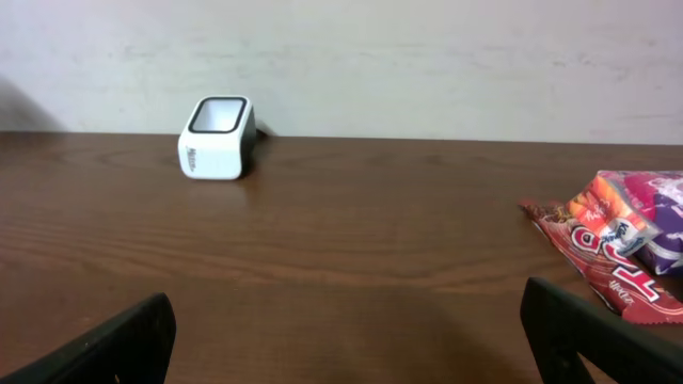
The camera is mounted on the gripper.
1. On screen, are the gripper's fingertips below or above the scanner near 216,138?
Below.
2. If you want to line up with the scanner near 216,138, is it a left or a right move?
Left.
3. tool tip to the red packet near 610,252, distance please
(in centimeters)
33.1 centimeters.
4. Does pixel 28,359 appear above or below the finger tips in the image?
Below.
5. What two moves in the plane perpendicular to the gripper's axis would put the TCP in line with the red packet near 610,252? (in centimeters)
Right by 24.7 centimeters, then down by 11.0 centimeters.
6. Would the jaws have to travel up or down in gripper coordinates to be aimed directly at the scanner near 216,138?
Down.
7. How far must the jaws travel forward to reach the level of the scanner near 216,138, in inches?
14.5 inches.
